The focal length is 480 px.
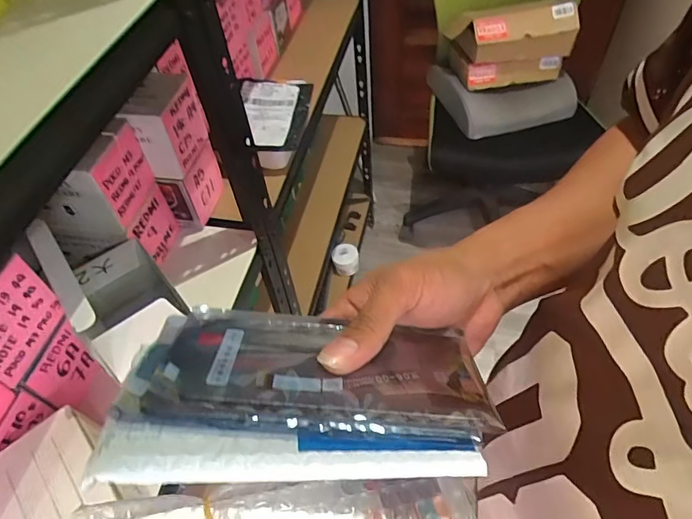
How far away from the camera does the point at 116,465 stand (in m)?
0.194

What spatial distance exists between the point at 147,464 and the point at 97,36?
437mm

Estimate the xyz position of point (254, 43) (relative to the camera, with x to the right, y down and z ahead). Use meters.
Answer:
(-0.181, -0.427, 0.943)

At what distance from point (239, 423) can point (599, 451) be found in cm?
16.4

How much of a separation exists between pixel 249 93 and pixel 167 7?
0.419 metres

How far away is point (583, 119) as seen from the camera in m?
1.344

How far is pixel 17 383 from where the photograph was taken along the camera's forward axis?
46.9 centimetres

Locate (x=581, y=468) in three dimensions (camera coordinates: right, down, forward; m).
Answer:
(0.111, 0.099, 0.226)

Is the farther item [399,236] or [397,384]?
[399,236]

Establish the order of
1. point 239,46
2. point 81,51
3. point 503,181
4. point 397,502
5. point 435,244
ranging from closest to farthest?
1. point 397,502
2. point 81,51
3. point 239,46
4. point 503,181
5. point 435,244

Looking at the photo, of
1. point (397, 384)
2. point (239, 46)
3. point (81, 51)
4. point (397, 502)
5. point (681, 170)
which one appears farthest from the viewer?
point (239, 46)

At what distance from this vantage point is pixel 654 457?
0.186 m

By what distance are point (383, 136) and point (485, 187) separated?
0.632 metres

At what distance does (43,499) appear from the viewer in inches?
16.03

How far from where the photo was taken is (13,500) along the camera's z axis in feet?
1.345

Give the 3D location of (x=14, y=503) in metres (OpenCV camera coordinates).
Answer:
(-0.284, 0.209, 0.410)

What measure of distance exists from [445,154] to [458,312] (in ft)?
3.487

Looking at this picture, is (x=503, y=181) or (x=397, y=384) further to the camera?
(x=503, y=181)

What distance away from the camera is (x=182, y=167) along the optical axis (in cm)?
63.5

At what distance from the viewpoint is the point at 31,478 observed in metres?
0.417

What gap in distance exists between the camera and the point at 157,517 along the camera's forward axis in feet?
0.646

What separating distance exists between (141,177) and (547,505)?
0.572 metres

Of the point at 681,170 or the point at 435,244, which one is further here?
the point at 435,244
